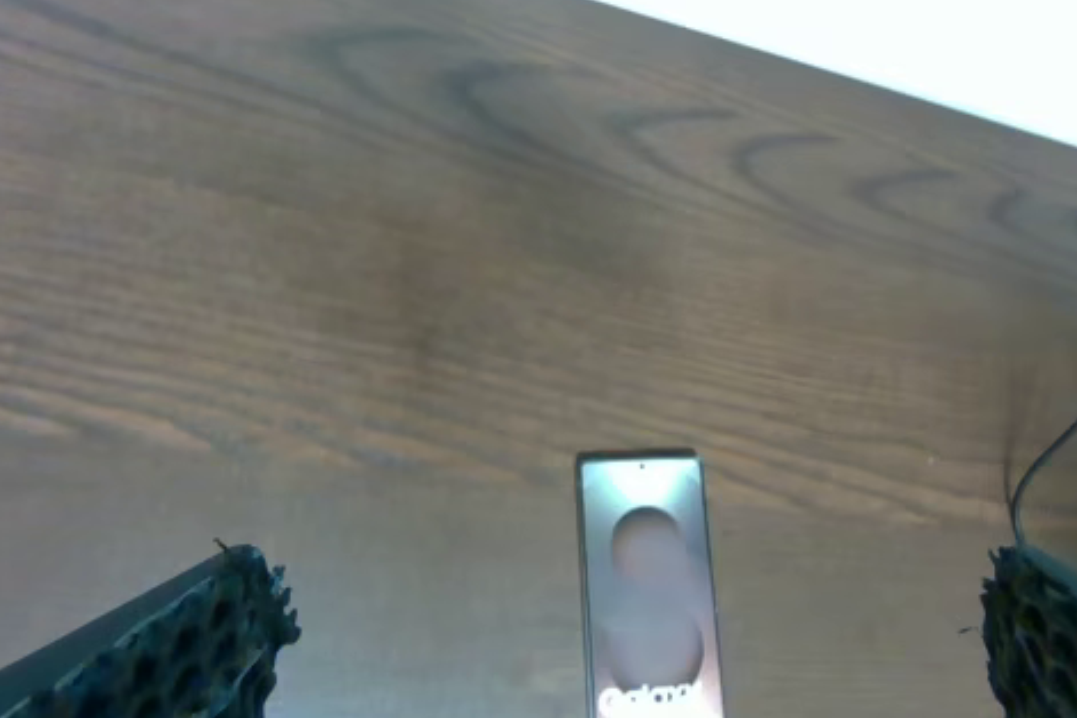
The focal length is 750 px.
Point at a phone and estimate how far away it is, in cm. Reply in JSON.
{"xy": [650, 636], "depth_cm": 41.6}
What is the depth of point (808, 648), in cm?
44.5
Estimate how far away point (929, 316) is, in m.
0.554
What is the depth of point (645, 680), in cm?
40.9
